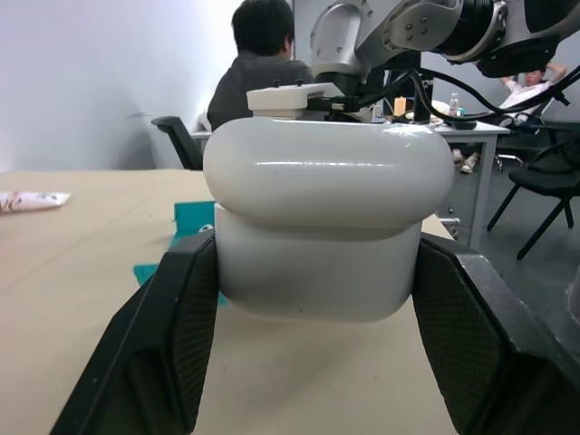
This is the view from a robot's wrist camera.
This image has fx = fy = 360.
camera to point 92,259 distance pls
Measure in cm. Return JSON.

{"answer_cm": 37.7}

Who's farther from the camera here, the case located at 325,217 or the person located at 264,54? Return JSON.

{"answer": "person"}

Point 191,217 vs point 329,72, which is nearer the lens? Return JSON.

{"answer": "point 329,72"}

